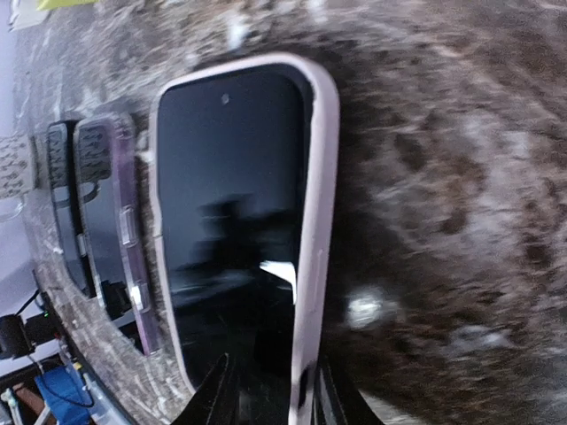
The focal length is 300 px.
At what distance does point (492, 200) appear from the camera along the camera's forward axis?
0.190 ft

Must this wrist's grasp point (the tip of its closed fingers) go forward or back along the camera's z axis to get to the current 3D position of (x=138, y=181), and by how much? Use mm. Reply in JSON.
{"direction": "forward", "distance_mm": 51}

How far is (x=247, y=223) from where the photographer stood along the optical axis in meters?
0.086

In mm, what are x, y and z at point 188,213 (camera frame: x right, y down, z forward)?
(-30, 0, 103)

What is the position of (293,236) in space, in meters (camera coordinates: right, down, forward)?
(0.005, 0.006, 0.076)

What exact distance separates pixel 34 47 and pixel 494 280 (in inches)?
20.35

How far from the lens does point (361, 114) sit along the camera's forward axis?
0.073 m

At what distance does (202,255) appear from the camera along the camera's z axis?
10.2cm

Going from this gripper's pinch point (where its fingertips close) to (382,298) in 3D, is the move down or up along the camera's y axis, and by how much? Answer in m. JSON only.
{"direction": "up", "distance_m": 0.028}

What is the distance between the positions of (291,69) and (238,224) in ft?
0.149

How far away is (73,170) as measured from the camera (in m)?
0.190

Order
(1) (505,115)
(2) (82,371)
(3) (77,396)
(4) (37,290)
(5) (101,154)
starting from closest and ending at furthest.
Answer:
(1) (505,115) → (5) (101,154) → (2) (82,371) → (4) (37,290) → (3) (77,396)

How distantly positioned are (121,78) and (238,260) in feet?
0.408

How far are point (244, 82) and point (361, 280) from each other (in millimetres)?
64

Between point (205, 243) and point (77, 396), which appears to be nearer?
point (205, 243)

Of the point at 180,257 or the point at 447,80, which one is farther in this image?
the point at 180,257

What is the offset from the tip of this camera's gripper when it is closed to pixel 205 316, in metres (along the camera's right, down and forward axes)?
(-0.027, -0.013, 0.015)

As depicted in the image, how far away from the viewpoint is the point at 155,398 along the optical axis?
0.714 ft

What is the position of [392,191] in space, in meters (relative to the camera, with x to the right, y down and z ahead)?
(0.030, -0.005, 0.073)

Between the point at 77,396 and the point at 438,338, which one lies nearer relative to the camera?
the point at 438,338

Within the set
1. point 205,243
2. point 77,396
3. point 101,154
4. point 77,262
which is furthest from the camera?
point 77,396

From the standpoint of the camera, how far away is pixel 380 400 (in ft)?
0.282

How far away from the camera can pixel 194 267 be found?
0.350 ft

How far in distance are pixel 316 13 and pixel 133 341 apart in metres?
0.203

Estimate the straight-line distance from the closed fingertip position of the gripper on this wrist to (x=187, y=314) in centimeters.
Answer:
4.5

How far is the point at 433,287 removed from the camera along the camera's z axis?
0.231 ft

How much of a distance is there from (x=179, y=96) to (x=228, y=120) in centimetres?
2.7
